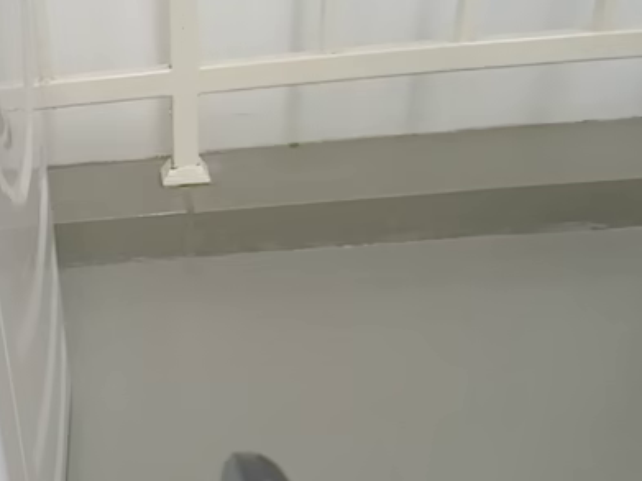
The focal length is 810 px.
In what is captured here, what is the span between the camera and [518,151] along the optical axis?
4.356 ft

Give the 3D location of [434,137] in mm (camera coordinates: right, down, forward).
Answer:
(157, -150, 1371)

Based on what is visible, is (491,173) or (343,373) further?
(491,173)

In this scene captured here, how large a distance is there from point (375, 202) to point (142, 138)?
33.1 cm

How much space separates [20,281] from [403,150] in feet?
2.93

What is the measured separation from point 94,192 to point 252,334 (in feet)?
1.04

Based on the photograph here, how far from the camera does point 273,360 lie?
928 mm

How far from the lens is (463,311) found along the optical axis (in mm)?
1054

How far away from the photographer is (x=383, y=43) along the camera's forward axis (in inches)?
48.52

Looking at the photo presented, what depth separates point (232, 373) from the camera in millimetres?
896

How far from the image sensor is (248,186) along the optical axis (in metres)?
1.20

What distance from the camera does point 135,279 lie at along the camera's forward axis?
1.08 meters

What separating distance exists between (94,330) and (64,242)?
15.2 centimetres

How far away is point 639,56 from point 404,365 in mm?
602

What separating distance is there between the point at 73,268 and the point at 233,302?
231 mm

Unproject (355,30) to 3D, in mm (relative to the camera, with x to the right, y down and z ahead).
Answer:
(38, -281, 1215)

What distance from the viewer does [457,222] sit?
1244mm

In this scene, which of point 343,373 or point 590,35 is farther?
point 590,35

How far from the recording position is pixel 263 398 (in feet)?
2.83

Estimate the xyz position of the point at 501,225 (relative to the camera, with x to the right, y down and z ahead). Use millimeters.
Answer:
(232, -15, 1259)
